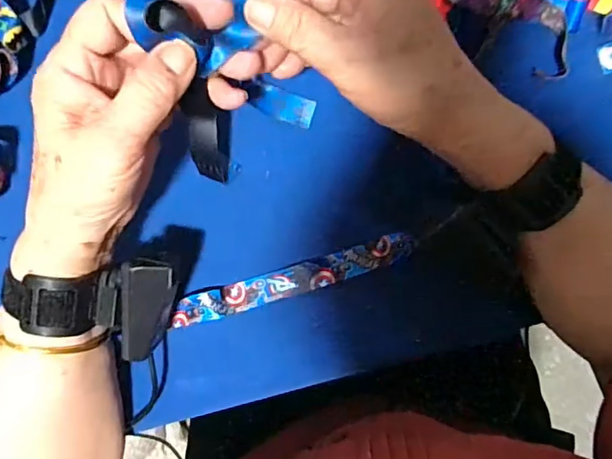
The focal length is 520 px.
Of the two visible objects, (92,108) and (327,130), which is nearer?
(92,108)

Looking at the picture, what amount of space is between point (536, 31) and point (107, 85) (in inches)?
11.27

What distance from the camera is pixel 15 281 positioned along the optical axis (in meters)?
0.282

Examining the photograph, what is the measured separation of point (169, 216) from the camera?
36.4 centimetres

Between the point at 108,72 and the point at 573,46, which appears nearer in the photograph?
the point at 108,72

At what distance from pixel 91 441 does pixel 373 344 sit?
19.7 cm

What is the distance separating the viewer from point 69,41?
0.251 m

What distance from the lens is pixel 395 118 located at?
0.859 feet

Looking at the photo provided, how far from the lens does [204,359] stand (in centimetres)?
36.2

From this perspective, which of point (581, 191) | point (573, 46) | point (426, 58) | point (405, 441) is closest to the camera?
point (426, 58)

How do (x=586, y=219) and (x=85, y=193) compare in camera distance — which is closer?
(x=85, y=193)

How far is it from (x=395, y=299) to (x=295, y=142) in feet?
0.437

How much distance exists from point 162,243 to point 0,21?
17.4 cm

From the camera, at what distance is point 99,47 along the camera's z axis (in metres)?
0.255

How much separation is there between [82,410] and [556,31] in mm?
398

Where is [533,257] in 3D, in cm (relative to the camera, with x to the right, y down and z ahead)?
(13.9, 1.7, 31.6)

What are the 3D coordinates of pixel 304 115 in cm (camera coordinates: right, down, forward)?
(-0.1, -8.0, 36.2)

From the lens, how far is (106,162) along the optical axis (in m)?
0.253

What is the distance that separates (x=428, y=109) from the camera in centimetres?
25.8

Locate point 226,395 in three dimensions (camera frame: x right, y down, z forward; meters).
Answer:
(-0.057, 0.119, 0.369)

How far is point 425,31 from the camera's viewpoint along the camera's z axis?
0.251 m

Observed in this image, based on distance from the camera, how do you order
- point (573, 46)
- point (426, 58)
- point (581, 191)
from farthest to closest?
point (573, 46)
point (581, 191)
point (426, 58)
